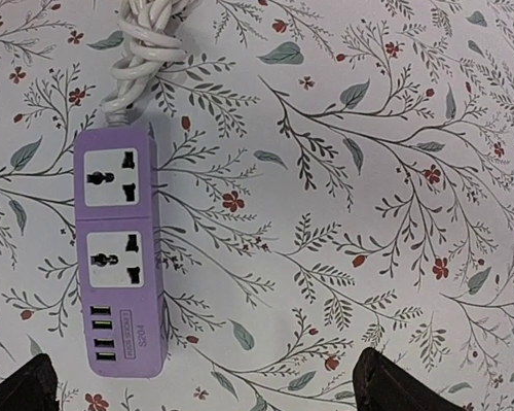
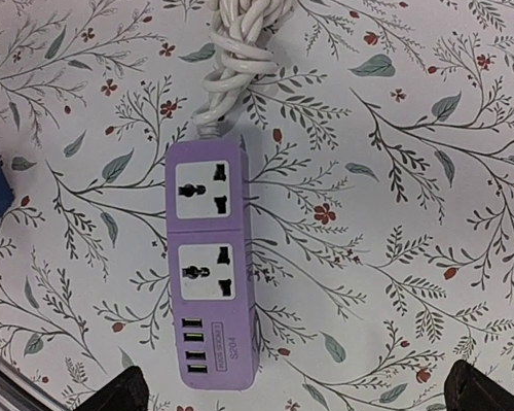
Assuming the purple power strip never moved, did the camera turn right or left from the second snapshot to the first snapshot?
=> right
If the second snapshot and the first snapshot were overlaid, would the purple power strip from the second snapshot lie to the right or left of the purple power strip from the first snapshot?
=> right
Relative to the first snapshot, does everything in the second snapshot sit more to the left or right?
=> right
